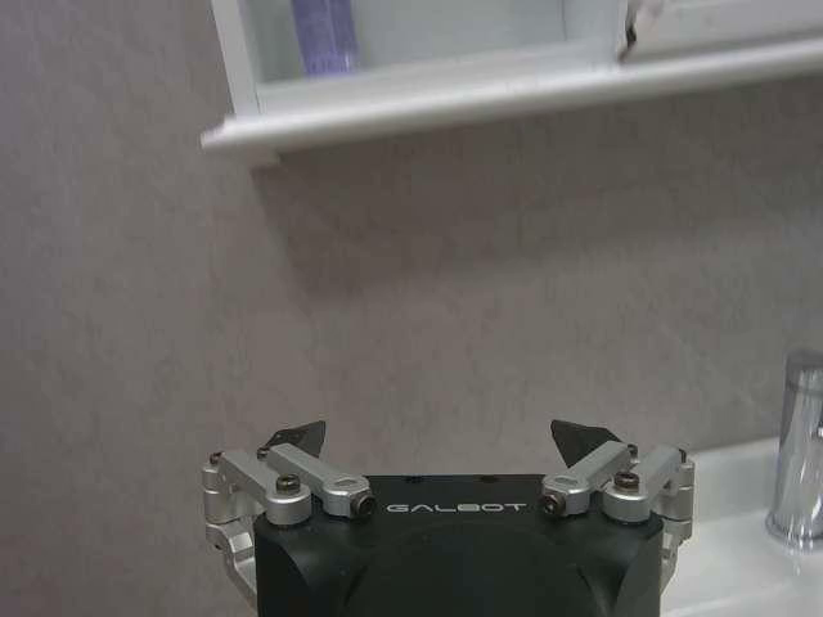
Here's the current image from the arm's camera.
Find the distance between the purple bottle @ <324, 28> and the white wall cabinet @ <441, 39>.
Roughly 4.7 inches in a straight line.
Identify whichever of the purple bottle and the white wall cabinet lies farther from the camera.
The white wall cabinet is deeper.
